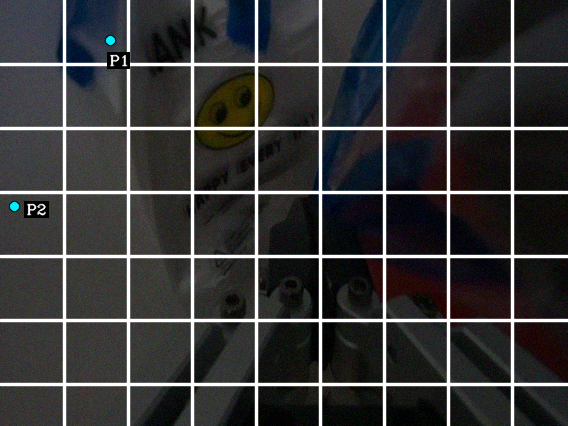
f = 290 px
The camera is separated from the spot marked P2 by 28.0cm.
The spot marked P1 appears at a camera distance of 25.1cm.
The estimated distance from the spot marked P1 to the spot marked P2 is 15.7cm.
